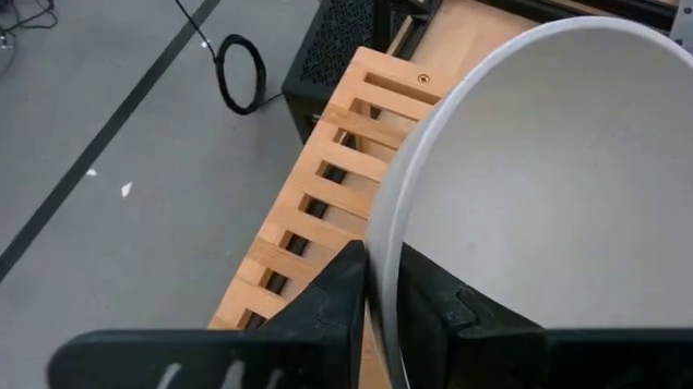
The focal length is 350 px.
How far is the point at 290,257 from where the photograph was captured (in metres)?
0.220

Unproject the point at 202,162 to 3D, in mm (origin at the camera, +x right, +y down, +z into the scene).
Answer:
(-552, -121, 1358)

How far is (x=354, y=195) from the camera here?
23.0cm

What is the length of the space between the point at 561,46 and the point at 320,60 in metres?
0.732

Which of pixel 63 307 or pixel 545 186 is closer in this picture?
pixel 545 186

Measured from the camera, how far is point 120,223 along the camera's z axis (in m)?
1.303

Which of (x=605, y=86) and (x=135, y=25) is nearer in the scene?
(x=605, y=86)

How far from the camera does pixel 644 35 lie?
11.0 centimetres

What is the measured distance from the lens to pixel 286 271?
0.217m

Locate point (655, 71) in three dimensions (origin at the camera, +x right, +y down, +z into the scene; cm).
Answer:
(10.8, -4.3, 12.1)

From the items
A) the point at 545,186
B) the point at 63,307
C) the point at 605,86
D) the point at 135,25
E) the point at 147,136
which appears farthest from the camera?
the point at 135,25

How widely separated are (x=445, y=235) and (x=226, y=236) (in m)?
1.219

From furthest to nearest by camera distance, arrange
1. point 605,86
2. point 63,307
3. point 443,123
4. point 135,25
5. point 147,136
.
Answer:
point 135,25 → point 147,136 → point 63,307 → point 605,86 → point 443,123

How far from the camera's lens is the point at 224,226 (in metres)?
1.274

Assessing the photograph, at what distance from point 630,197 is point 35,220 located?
175.2 centimetres

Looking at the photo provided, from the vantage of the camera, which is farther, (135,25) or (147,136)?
(135,25)

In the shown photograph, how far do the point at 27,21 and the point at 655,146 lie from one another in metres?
2.338

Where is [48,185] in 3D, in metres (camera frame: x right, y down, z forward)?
(-1.159, -0.034, 1.371)

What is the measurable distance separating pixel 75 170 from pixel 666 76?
1726 millimetres

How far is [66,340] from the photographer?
1182 mm

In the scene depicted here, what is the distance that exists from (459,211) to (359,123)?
0.404 ft

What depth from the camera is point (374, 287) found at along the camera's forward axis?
0.092 meters

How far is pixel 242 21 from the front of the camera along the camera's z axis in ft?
5.129
